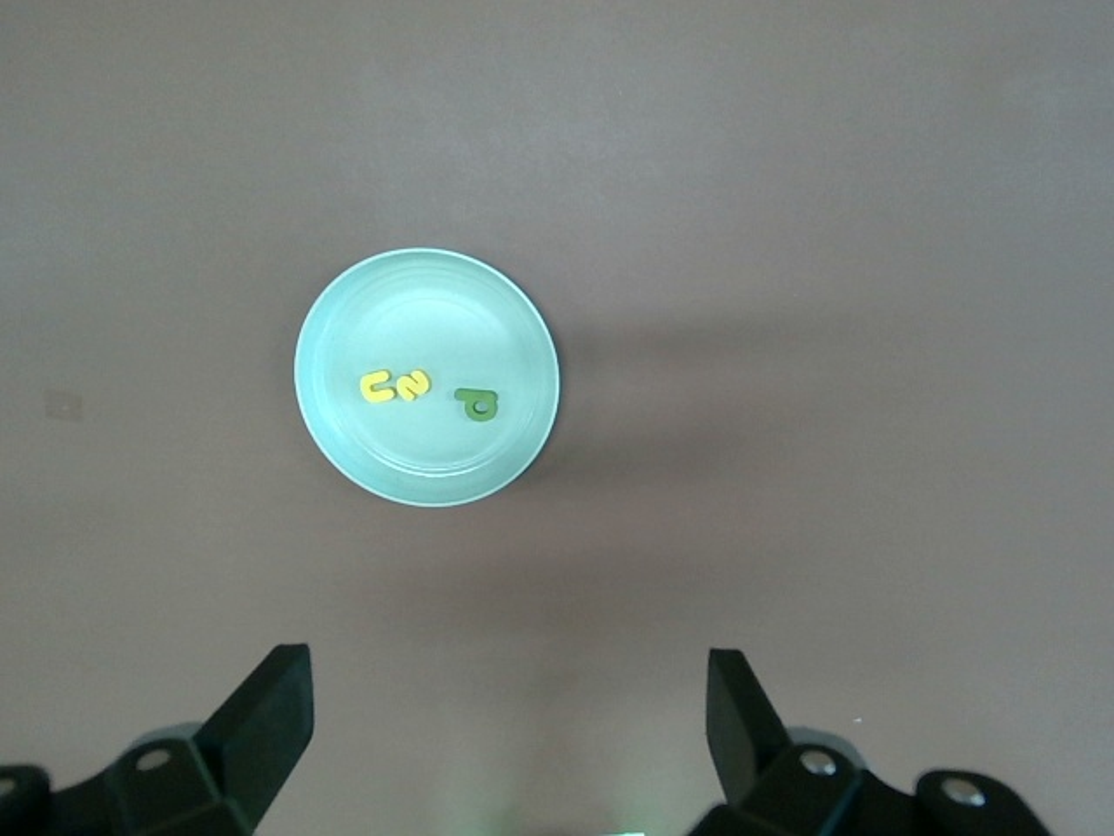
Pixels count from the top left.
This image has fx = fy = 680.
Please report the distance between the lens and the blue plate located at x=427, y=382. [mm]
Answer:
524
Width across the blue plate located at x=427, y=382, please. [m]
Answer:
0.199
